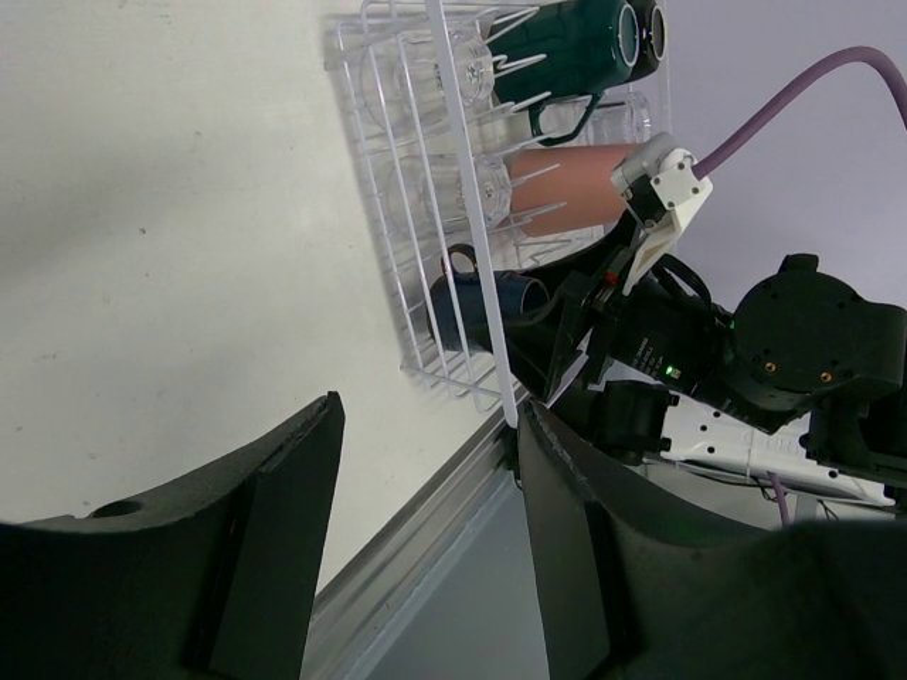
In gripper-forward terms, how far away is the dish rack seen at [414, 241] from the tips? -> 8.9 in
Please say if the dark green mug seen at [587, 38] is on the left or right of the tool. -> Right
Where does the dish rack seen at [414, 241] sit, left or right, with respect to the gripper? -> Left
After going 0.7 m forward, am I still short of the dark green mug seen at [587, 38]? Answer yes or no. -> No
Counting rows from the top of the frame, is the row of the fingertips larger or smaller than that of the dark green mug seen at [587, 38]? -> Larger
